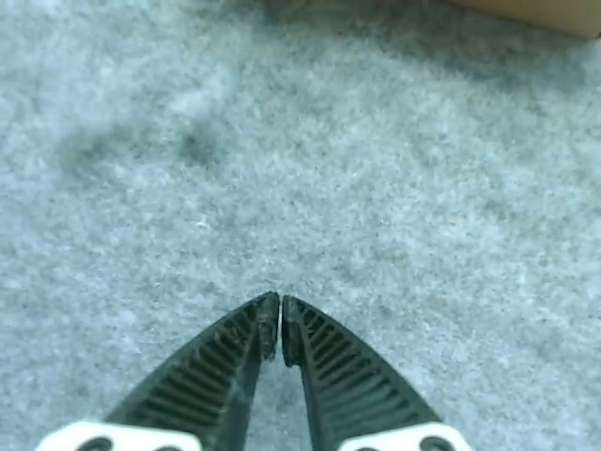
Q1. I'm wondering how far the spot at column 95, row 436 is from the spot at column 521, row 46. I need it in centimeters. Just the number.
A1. 16.9

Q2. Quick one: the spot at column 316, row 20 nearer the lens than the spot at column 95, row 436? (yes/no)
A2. No

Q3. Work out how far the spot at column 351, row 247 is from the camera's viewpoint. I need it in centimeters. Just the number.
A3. 13.9

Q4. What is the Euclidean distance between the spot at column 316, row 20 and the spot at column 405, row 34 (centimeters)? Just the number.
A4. 3.1

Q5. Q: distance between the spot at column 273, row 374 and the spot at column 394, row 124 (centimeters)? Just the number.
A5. 9.1

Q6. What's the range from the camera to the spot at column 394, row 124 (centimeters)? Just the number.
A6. 14.5

